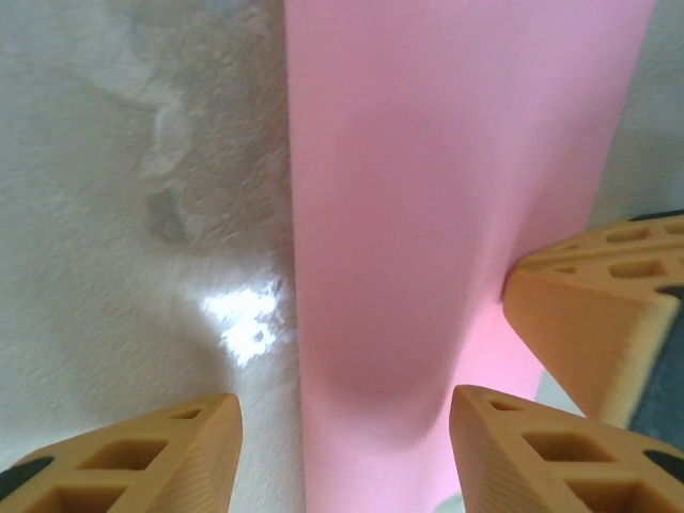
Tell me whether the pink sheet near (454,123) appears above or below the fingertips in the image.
Above

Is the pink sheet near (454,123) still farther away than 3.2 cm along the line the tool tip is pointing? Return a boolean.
False

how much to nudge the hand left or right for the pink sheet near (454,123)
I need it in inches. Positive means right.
0.9

